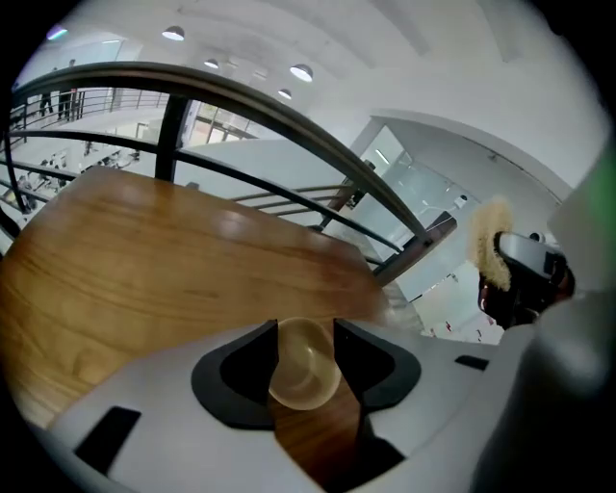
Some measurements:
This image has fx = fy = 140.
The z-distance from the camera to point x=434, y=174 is 2518 mm.
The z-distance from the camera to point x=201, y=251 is 228 mm.
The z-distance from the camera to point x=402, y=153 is 2895 mm.
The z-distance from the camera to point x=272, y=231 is 385 mm.
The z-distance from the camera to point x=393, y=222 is 3241 mm.
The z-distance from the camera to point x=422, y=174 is 2776 mm.
